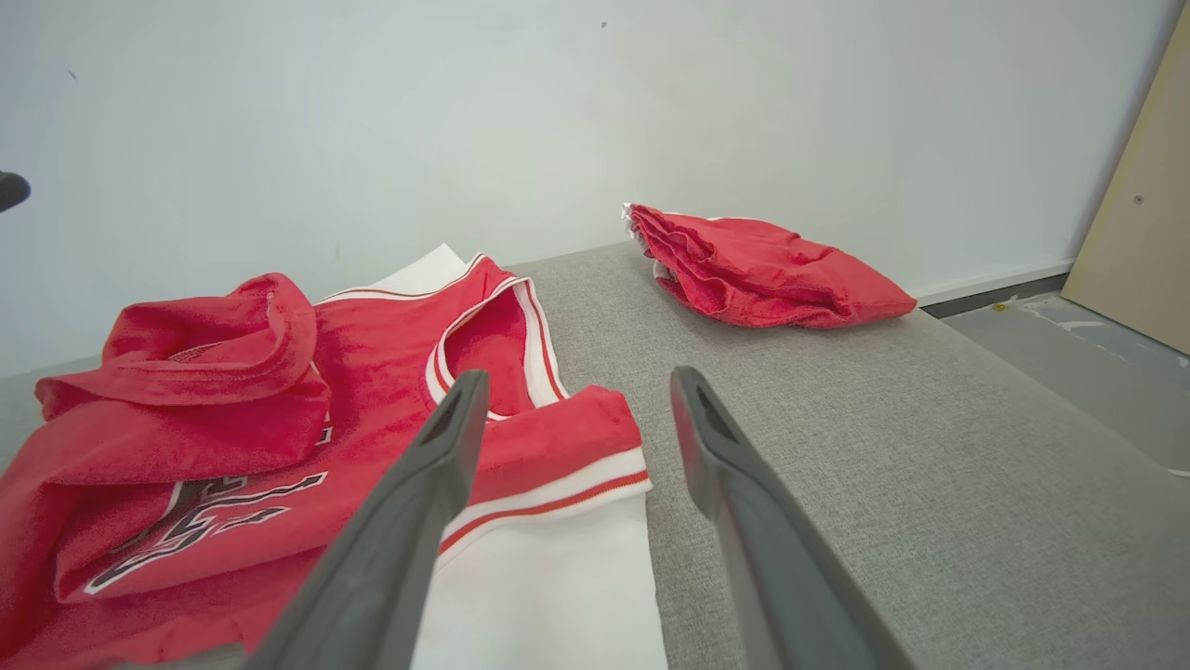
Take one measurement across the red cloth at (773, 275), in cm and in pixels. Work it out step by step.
Physical size ≈ 16.7 cm
Edge pixels: (655, 260), (904, 292)
Size in pixels = √((904 − 655)² + (292 − 260)²) = 251 px
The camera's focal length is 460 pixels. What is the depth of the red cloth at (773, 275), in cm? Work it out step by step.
Depth = focal length × physical size / size in pixels = 460 × 16.7 / 251 = 30.6 cm
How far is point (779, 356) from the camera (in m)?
0.276
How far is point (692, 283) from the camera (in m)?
0.292
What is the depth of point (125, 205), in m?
0.498
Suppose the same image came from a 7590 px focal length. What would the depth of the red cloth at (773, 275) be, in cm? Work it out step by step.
Depth = focal length × physical size / size in pixels = 7590 × 16.7 / 251 = 505.0 cm
